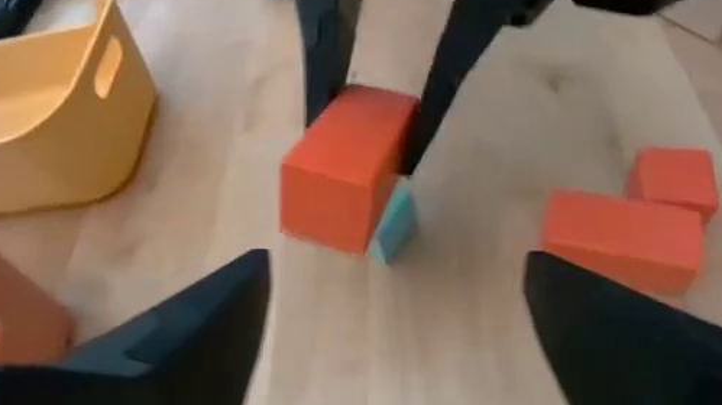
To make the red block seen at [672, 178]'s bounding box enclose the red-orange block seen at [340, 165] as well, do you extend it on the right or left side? left
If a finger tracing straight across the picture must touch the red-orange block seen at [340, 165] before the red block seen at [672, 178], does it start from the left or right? left
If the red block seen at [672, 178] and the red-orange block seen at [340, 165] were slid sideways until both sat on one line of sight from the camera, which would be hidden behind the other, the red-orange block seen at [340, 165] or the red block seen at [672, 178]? the red block
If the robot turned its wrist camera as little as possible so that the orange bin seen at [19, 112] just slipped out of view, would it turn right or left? right
